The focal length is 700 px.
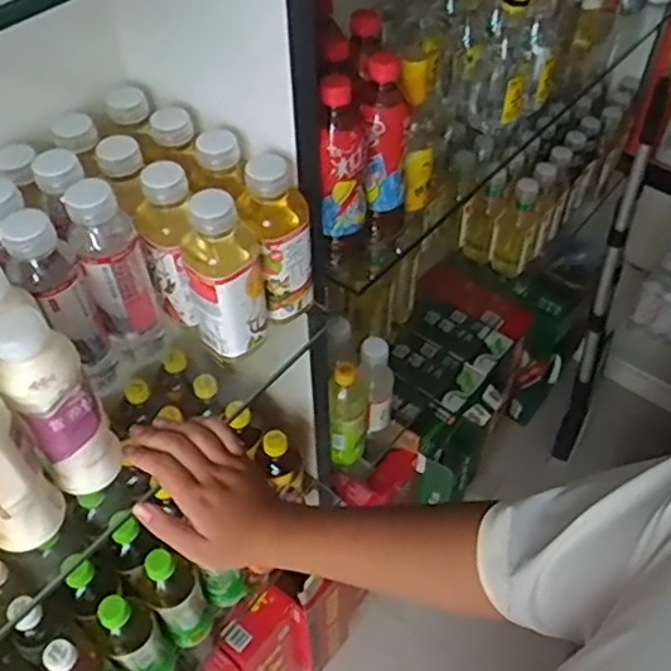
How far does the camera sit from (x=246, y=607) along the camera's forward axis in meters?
1.19

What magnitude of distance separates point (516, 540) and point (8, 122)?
617mm

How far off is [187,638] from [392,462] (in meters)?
0.60

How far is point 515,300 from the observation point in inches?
64.74

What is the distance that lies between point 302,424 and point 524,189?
0.61 metres

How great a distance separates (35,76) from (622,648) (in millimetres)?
693

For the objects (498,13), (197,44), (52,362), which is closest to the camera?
(52,362)

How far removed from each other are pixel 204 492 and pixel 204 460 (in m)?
0.03

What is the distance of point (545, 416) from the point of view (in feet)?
6.37

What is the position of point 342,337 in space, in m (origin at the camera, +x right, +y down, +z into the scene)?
(0.010, 0.003, 1.051)

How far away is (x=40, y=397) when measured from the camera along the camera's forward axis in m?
0.52

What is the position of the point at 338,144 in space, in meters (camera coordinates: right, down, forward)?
(0.003, -0.185, 0.679)

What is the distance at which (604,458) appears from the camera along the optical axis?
80.37 inches

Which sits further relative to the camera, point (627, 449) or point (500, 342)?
point (627, 449)

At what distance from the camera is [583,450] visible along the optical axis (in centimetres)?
203.2

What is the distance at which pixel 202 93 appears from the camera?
2.401 ft

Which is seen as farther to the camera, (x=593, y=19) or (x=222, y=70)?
(x=593, y=19)

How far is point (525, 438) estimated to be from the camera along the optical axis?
77.94 inches

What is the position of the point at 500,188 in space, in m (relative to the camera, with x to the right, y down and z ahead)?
(0.319, -0.284, 1.355)

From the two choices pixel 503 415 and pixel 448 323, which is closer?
pixel 448 323

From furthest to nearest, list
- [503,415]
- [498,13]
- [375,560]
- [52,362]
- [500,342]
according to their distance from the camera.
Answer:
[503,415] > [500,342] > [498,13] > [375,560] > [52,362]

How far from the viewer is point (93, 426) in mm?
574

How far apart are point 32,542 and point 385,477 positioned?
90.9cm
